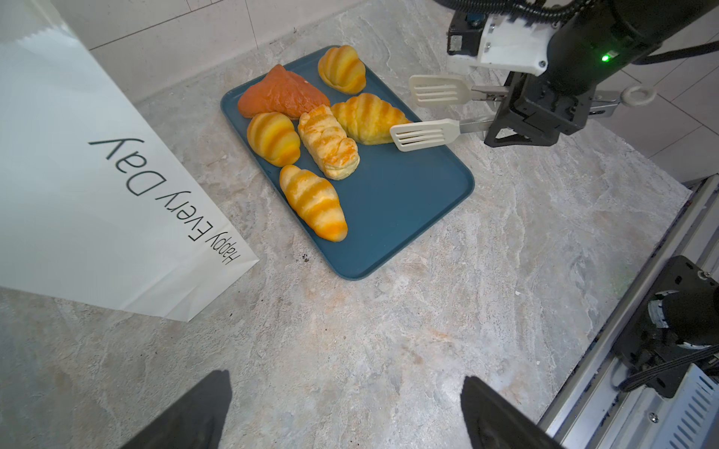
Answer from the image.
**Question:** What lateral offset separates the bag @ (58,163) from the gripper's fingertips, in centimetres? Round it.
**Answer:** left by 14cm

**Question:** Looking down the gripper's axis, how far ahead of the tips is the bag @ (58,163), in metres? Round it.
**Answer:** 0.06m

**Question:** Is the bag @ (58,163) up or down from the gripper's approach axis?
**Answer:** up

